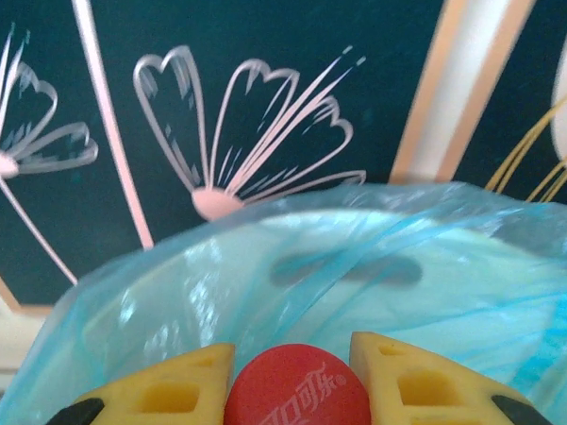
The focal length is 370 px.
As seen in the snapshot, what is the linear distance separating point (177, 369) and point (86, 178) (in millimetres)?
217

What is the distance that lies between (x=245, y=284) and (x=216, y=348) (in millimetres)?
104

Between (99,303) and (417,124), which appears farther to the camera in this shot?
(417,124)

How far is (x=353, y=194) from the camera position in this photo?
0.660ft

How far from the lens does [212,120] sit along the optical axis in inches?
8.82

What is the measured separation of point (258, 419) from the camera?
2.55 inches

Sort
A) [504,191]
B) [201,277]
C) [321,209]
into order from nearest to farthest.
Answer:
[201,277] < [321,209] < [504,191]

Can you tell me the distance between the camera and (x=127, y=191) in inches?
10.16

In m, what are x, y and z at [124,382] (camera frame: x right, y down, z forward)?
(-0.030, 0.032, 0.068)

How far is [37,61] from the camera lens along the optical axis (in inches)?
7.88

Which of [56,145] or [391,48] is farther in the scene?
[56,145]

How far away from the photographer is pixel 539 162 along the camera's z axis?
0.24 m

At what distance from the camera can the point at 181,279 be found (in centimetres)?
15.8

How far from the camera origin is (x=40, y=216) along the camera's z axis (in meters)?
0.27

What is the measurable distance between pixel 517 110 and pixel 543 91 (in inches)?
0.62

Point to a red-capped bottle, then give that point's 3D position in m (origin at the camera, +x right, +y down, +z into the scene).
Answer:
[298,415], at (0.003, 0.036, 0.066)

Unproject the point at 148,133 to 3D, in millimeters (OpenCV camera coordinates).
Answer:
(-83, -48, 229)

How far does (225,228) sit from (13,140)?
160mm
